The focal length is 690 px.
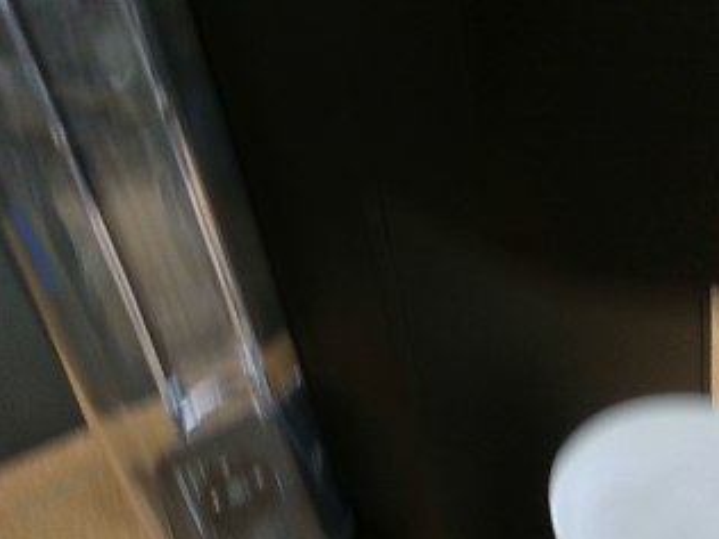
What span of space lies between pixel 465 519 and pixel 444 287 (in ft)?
0.284

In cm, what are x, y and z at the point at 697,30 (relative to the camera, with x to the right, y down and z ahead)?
(3.9, -2.8, 8.1)

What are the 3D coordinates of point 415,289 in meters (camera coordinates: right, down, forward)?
(0.014, 0.005, 0.173)

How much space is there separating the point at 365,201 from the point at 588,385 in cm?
8.9

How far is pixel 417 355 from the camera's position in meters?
0.186

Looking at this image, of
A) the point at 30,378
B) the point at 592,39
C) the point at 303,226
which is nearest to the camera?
the point at 592,39

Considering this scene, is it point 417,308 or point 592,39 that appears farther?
point 417,308

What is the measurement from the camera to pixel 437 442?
7.88 inches

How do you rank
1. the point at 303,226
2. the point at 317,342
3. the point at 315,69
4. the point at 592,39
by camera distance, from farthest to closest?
the point at 317,342, the point at 303,226, the point at 315,69, the point at 592,39

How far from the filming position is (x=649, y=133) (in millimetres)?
90

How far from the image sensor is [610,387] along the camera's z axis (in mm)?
204

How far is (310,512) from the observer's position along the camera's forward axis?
0.926 feet

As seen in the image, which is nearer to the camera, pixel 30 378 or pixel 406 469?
pixel 406 469

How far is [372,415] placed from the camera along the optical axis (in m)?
0.228

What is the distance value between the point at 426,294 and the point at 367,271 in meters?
0.019

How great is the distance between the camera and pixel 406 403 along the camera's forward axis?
200 mm

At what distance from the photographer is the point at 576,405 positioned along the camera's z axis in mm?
204

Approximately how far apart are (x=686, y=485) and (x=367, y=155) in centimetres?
13.7

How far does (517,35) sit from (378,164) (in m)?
0.059

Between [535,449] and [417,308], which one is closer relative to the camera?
[417,308]

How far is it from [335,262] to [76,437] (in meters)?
0.324

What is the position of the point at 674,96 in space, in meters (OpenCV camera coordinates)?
(0.039, -0.021, 0.086)

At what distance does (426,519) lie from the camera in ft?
0.731
